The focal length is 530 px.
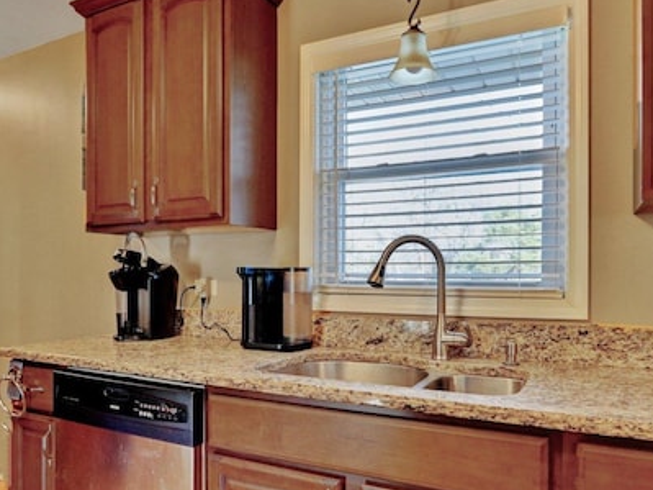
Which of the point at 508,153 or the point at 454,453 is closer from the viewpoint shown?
the point at 454,453

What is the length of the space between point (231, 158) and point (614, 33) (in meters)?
1.36

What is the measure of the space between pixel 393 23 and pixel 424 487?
1.63m

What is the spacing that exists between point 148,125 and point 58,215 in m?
1.14

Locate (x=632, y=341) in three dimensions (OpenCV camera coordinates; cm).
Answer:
(94, 30, 159)

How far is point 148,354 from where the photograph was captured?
1.90 metres

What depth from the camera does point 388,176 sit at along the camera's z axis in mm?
2070

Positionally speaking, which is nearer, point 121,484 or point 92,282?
point 121,484

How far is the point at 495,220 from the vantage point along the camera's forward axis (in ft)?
6.10

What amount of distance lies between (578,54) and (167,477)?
1.86 m

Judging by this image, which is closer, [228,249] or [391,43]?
[391,43]

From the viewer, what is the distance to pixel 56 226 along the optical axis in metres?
2.99

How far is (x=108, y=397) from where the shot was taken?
1.74m

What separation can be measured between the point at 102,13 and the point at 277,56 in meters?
0.78

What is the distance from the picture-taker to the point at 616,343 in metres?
1.61

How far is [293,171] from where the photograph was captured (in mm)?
2238

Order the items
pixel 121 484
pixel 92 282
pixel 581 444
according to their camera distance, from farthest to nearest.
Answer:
pixel 92 282 > pixel 121 484 > pixel 581 444

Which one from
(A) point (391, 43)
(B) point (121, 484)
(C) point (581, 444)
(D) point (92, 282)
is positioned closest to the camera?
(C) point (581, 444)

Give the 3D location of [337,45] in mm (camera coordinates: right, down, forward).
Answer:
(47, -793, 2136)

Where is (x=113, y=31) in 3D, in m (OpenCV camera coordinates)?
(-0.90, -0.90, 2.31)

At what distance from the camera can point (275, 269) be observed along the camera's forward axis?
199cm

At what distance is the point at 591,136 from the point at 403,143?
65cm

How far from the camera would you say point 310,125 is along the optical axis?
219cm
